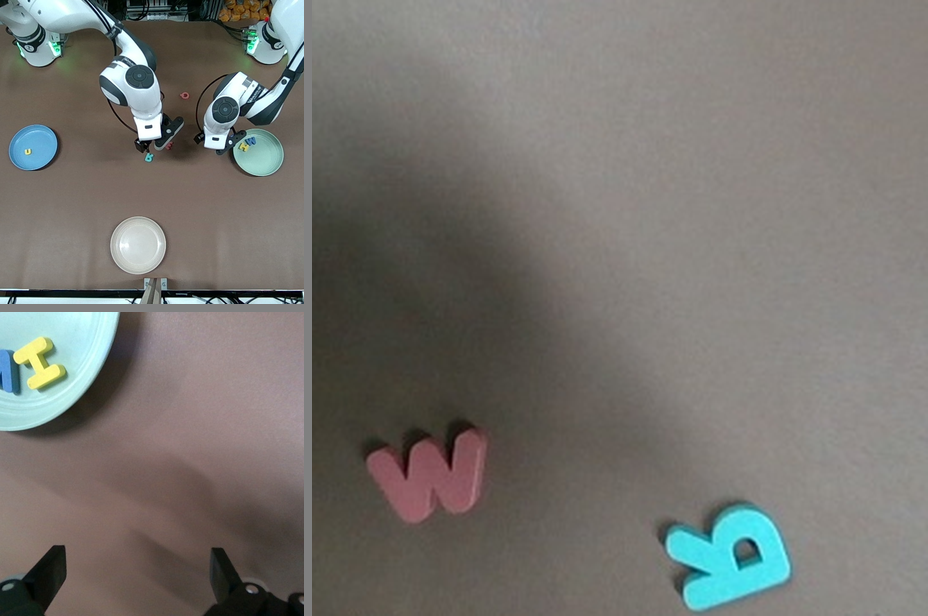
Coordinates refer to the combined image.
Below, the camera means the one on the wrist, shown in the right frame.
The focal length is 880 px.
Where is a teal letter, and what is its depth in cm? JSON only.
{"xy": [727, 558], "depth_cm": 27.0}
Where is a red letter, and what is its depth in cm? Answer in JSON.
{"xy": [428, 469], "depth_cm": 27.1}
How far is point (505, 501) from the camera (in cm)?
27.7
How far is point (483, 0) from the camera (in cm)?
27.8
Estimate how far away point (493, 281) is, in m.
0.278
